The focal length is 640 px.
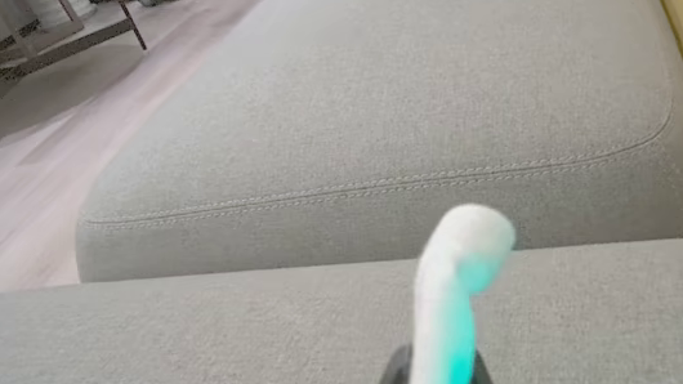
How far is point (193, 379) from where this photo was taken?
290 millimetres

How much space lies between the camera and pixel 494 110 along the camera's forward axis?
0.497 m

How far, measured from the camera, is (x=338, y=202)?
0.506 metres

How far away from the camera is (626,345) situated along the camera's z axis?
8.96 inches

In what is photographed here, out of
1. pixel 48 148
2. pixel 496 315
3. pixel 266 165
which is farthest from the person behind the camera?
pixel 48 148

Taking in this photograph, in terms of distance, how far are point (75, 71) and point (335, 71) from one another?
230.7cm

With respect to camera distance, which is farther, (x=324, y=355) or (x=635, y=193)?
(x=635, y=193)

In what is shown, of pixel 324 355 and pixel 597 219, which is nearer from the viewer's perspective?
pixel 324 355

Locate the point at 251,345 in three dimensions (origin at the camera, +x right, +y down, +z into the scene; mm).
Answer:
(-43, 73, 302)

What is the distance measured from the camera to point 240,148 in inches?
22.64

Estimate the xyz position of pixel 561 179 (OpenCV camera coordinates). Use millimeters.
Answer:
(157, -10, 449)

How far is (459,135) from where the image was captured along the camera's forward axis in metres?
0.491

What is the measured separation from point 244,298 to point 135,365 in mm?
64

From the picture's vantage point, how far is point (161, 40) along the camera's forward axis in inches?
105.46

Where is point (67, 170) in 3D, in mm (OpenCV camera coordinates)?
(-693, -44, 1760)

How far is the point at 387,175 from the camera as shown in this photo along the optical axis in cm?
49.5

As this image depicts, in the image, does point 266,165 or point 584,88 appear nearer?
point 584,88

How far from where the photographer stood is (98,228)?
1.955ft

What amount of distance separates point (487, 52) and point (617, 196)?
192 mm

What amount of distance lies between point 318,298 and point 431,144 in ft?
0.676

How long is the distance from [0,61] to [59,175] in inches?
52.06

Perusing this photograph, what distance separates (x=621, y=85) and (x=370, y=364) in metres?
0.348

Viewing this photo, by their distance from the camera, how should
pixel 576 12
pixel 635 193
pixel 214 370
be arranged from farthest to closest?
pixel 576 12, pixel 635 193, pixel 214 370
